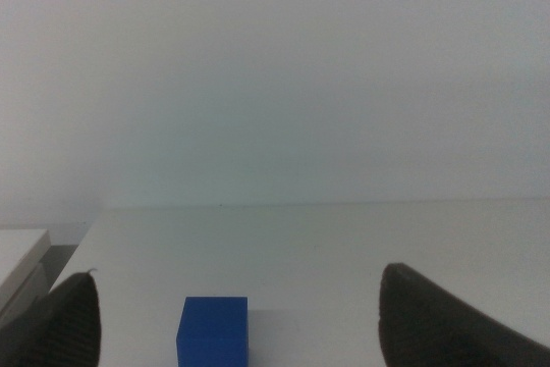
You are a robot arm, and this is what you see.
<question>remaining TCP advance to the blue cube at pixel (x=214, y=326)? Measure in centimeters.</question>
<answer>18.3</answer>
